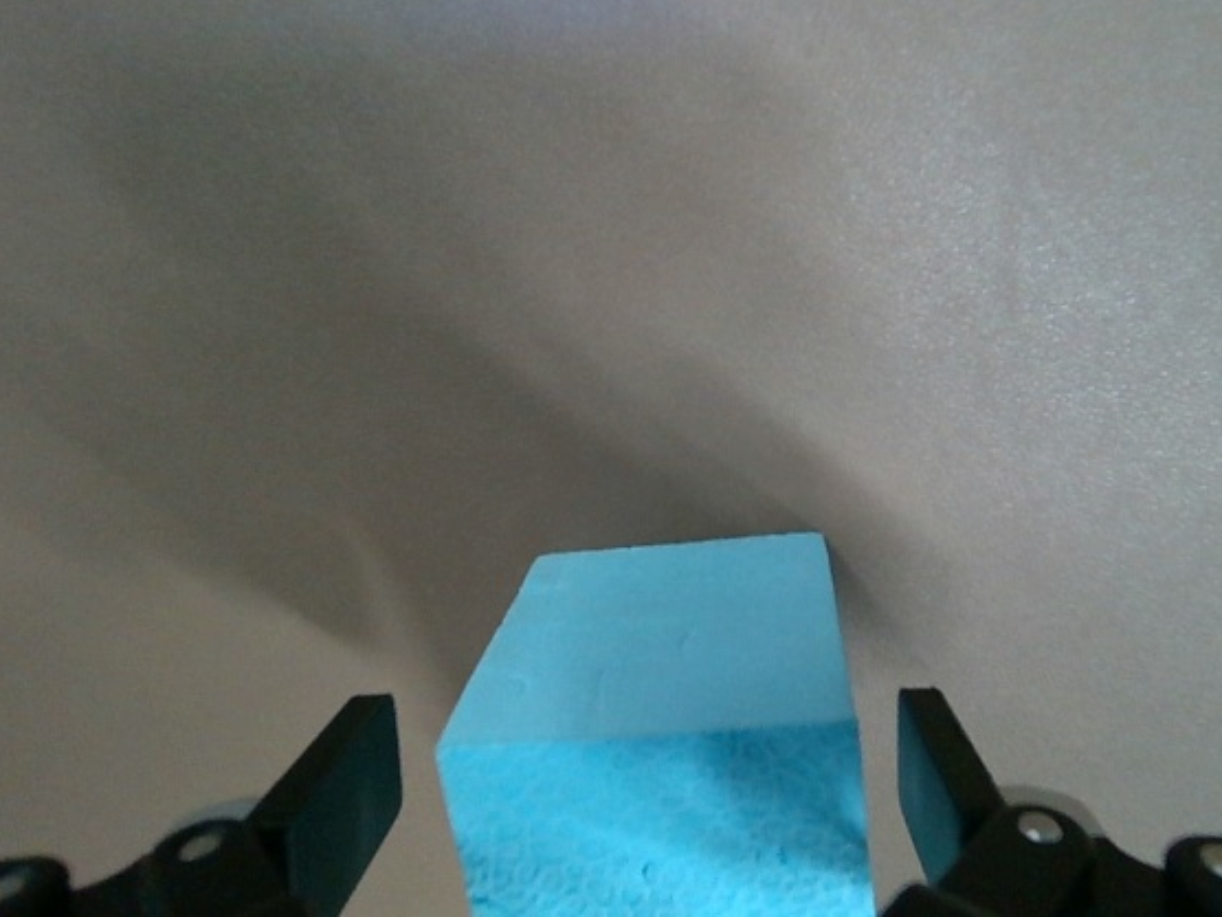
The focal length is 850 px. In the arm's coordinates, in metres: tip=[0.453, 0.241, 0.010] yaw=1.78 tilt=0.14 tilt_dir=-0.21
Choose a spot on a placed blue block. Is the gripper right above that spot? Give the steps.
Placed blue block: pixel (649, 757)
Where the gripper would land: (650, 702)
Gap right in the picture: about 0.006 m
Gap up in the picture: about 0.023 m (as if seen from straight overhead; perspective puts the point's pixel below the landing spot)
Picture right, in the arm's axes = (cos(yaw), sin(yaw)) = (cos(1.78), sin(1.78)) = (-0.208, 0.978)
Picture up, in the arm's axes = (-sin(yaw), cos(yaw)) = (-0.978, -0.208)
Move = gap right * picture right + gap up * picture up = 0.006 * (-0.208, 0.978) + 0.023 * (-0.978, -0.208) = (-0.024, 0.001) m
Goal = tip + move = (0.453, 0.241) + (-0.024, 0.001) = (0.429, 0.242) m
Distance to move = sqrt((-0.024)^2 + 0.001^2) = 0.024 m
Lined up (within 0.02 m)? 0.024 >= 0.02, so no
